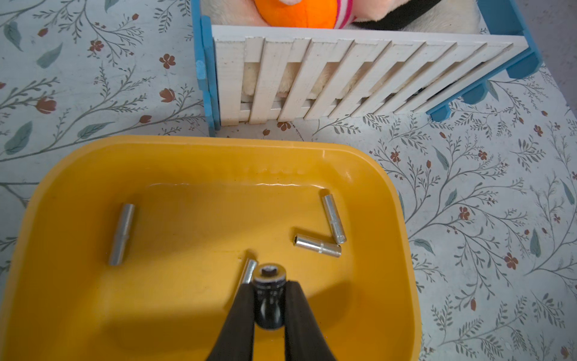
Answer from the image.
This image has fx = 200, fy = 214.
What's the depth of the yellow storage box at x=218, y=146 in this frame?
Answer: 0.139 meters from the camera.
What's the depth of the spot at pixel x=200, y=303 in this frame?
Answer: 0.165 meters from the camera.
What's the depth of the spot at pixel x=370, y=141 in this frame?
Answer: 0.233 meters from the camera.
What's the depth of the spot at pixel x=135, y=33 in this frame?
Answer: 0.216 meters from the camera.
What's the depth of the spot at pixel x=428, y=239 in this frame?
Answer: 0.219 meters from the camera.
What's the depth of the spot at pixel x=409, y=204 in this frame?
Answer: 0.224 meters from the camera.
